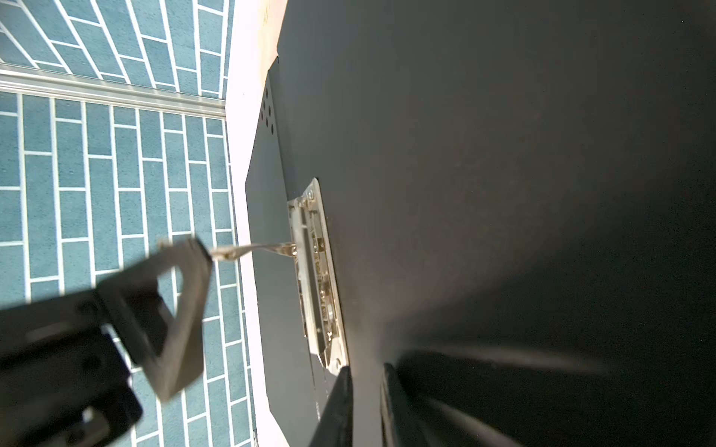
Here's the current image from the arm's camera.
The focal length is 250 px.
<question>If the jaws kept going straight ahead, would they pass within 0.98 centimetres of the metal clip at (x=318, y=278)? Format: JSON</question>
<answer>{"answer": false}</answer>
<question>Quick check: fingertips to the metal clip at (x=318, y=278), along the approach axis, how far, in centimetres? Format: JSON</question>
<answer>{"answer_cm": 5.4}</answer>
